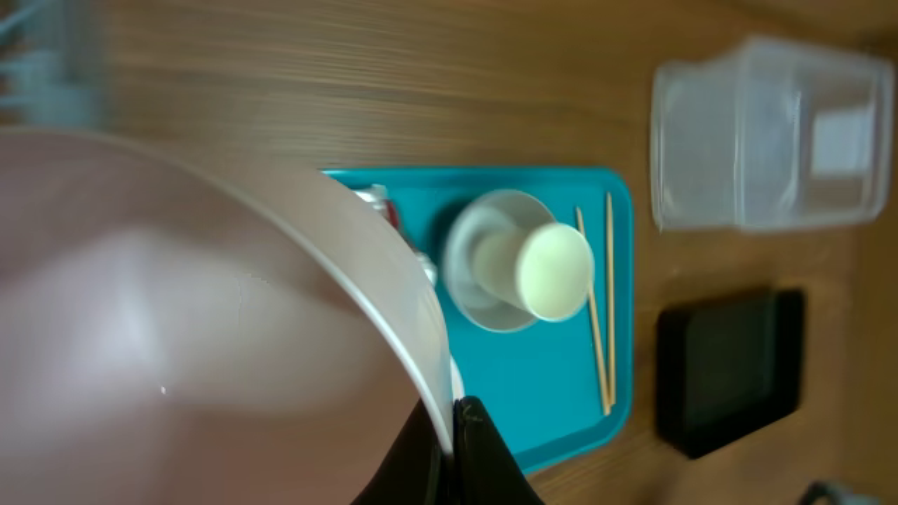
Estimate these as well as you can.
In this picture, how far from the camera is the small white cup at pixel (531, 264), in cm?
Estimated at 34.4 cm.
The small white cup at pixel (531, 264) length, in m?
Maybe 0.100 m.
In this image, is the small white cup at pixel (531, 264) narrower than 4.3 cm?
Nope
